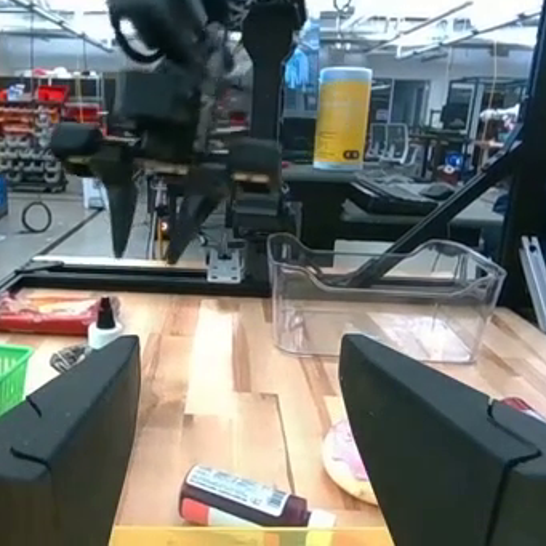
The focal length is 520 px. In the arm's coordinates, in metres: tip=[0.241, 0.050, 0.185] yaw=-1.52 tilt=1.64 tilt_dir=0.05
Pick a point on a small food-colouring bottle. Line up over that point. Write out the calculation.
Small food-colouring bottle: pixel (221, 500)
Going straight down, the gripper lands: below the picture
Gap right in the picture: about 0.005 m
Gap up in the picture: about 0.166 m
Picture right, in the arm's axes = (cos(yaw), sin(yaw)) = (cos(-1.52), sin(-1.52)) = (0.051, -0.999)
Picture up, in the arm's axes = (-sin(yaw), cos(yaw)) = (0.999, 0.051)
Move = gap right * picture right + gap up * picture up = 0.005 * (0.051, -0.999) + 0.166 * (0.999, 0.051) = (0.166, 0.003) m
New position = tip + move = (0.241, 0.050) + (0.166, 0.003) = (0.407, 0.053) m
Distance to move = sqrt(0.166^2 + 0.003^2) = 0.166 m
Lined up before moving (within 0.02 m)? 0.166 >= 0.02, so no
